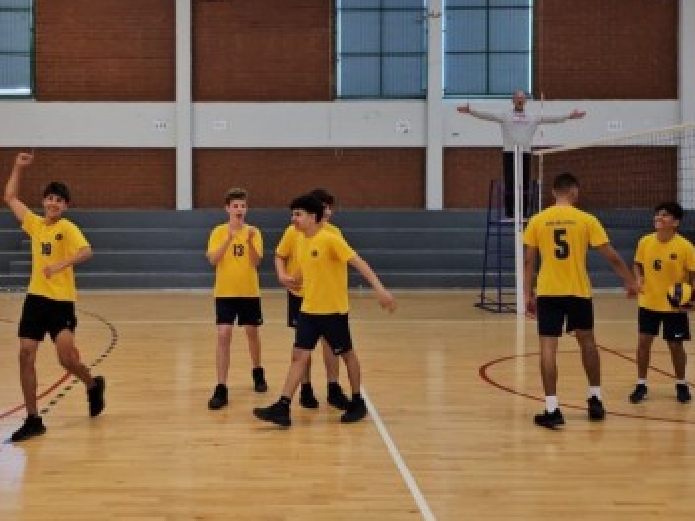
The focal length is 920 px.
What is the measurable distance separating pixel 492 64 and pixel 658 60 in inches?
155

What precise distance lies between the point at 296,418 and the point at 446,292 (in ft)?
40.0

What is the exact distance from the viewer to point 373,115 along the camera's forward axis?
72.9 ft

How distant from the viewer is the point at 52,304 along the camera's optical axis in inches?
254

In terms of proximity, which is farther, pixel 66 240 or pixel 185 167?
pixel 185 167

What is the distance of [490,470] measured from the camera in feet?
19.1

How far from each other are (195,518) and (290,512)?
501 millimetres

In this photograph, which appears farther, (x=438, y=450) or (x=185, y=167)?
(x=185, y=167)

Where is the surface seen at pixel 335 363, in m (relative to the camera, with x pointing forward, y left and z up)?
(7.67, 0.10, -0.85)

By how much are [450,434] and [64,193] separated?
10.7ft

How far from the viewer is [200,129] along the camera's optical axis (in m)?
21.9

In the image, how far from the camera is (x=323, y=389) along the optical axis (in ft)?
28.0

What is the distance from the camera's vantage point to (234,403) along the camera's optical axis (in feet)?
25.7

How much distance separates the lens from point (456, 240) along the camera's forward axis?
21049 mm

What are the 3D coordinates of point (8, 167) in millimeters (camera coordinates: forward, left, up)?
(21776, 8188, 2247)

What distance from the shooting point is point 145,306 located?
16.2m

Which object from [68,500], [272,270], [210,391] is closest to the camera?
[68,500]

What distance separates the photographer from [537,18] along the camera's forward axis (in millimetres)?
22474

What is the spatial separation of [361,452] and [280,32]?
56.9 ft

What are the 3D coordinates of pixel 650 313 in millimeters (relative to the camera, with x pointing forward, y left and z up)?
(8029, -2541, -445)

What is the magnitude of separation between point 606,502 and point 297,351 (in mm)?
2519

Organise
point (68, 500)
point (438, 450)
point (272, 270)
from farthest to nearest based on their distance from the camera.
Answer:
point (272, 270)
point (438, 450)
point (68, 500)

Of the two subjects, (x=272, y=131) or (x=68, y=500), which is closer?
(x=68, y=500)
